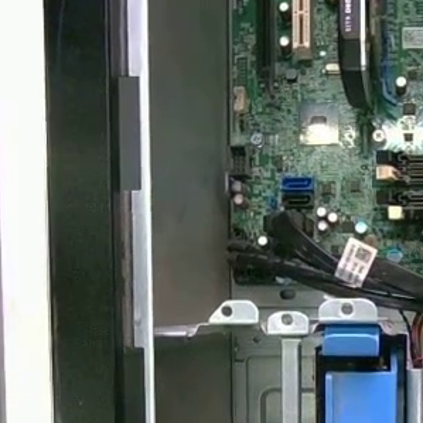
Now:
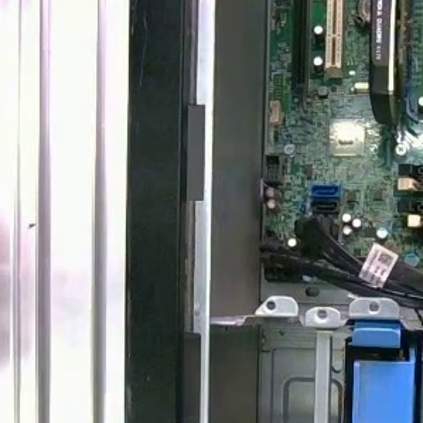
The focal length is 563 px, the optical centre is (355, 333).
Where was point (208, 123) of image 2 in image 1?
[144, 100]
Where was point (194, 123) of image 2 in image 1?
[126, 99]
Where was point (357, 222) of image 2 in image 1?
[333, 217]
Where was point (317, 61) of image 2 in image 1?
[284, 41]
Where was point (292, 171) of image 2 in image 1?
[260, 163]
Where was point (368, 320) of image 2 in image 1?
[341, 325]
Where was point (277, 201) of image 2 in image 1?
[245, 196]
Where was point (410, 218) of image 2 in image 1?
[391, 210]
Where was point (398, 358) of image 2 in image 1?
[377, 368]
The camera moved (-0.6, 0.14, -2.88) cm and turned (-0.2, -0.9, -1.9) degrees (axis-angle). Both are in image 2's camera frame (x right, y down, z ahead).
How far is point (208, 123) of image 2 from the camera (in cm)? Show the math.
Match in image 1: (144, 100)
Lens distortion: small
Without the rotation = (144, 100) rotated by (0.2, 0.9, 1.9) degrees = (162, 92)
Disparity in x = 162 - 208 = -46 px
Pixels from centre = 162 - 355 = -193 px
Depth = (focal length × move right - pixels from centre × move ahead) / disparity = (563 × (-0.6) - (-193) × (-2.88)) / (-46) = (-337.8 - 555.84) / (-46) = -893.64 / (-46) = 19.4 cm
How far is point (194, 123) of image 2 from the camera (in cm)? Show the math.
Match in image 1: (126, 99)
Lens distortion: small
Without the rotation = (126, 99) rotated by (0.2, 0.9, 1.9) degrees = (144, 91)
Disparity in x = 144 - 194 = -50 px
Pixels from centre = 144 - 355 = -211 px
Depth = (focal length × move right - pixels from centre × move ahead) / disparity = (563 × (-0.6) - (-211) × (-2.88)) / (-50) = (-337.8 - 607.68) / (-50) = -945.48 / (-50) = 18.9 cm
